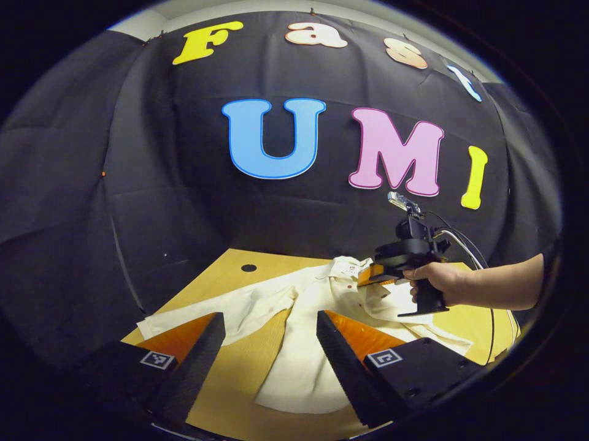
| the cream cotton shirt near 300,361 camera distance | 28.6 cm |
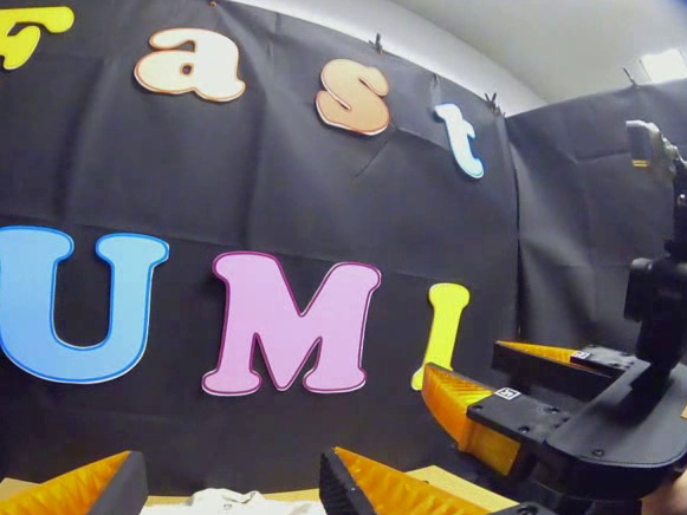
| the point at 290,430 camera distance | 75.7 cm |
